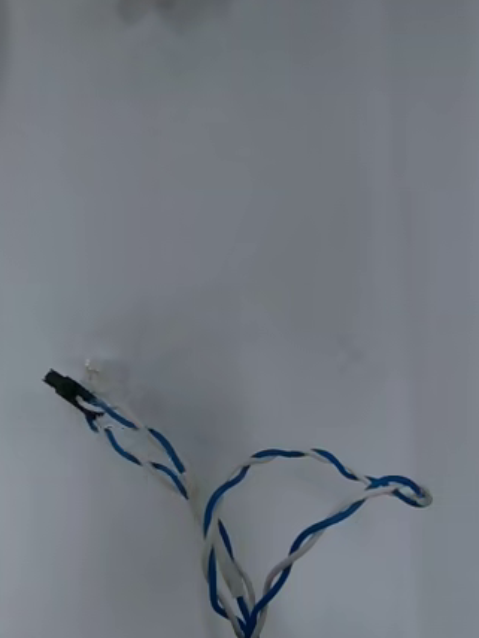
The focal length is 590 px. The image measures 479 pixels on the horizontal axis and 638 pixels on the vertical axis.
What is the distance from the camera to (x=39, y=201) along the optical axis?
133 millimetres

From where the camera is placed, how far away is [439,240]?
0.424ft

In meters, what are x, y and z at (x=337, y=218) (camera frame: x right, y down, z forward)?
(0.021, -0.022, 0.130)

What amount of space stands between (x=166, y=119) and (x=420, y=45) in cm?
5.5

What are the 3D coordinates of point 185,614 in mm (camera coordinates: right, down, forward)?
(-13, 74, 140)

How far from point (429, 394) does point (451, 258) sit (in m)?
0.031

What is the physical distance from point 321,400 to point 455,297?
3.7cm

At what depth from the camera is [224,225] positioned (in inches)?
5.17

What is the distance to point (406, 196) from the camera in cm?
12.9

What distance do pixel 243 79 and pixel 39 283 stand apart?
63 mm

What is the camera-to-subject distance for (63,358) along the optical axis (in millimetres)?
136

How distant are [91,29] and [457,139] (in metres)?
0.080

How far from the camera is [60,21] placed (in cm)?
13.0

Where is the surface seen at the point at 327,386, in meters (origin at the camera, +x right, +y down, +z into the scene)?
(0.020, 0.016, 0.133)

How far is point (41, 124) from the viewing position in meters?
0.132

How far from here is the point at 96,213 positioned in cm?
13.3

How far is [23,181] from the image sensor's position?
0.133 metres

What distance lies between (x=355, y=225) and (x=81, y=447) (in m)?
0.081
